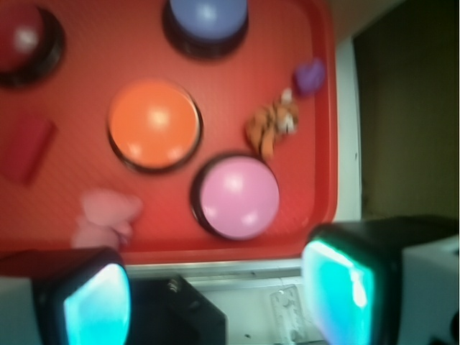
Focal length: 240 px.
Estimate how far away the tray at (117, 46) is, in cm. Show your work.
Actual size ≈ 21.0 cm
Opposite edges: (168, 42), (168, 261)
Size in the image = 261 - 42 = 219 px
Depth = focal length * actual size / size in the image = 240 * 21.0 / 219 = 23.0 cm
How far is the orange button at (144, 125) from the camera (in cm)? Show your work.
Actual size ≈ 7.5 cm
Opposite edges: (108, 125), (200, 125)
Size in the image = 200 - 108 = 92 px
Depth = focal length * actual size / size in the image = 240 * 7.5 / 92 = 19.6 cm
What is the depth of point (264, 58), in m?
0.241
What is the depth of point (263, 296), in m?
0.242
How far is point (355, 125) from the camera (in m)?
0.261
